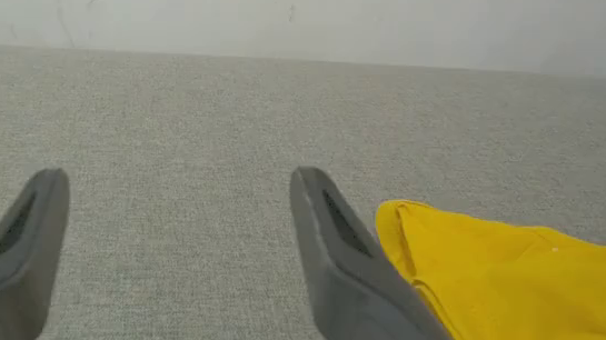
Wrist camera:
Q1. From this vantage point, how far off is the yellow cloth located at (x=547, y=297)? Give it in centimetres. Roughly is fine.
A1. About 24 cm

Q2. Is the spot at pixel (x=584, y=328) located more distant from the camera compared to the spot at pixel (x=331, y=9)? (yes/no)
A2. No

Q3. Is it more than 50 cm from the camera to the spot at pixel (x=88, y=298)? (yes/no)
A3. No

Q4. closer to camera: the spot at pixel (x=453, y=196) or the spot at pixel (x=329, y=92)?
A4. The spot at pixel (x=453, y=196)

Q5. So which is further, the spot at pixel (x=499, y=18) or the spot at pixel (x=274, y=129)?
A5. The spot at pixel (x=499, y=18)

